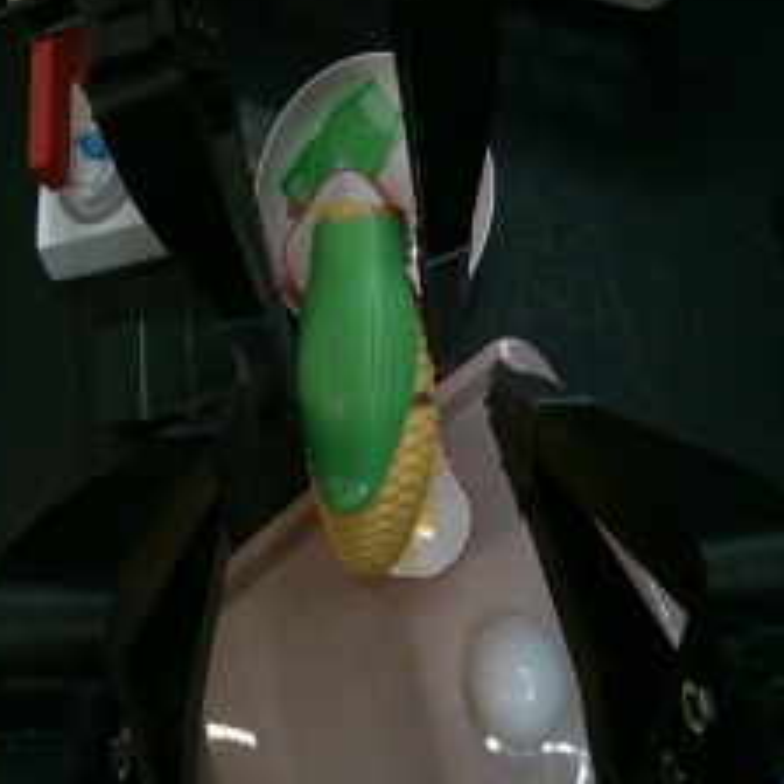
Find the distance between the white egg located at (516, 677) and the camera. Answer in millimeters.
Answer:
213 millimeters.
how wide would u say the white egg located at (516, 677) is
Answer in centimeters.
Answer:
3.6 centimeters.
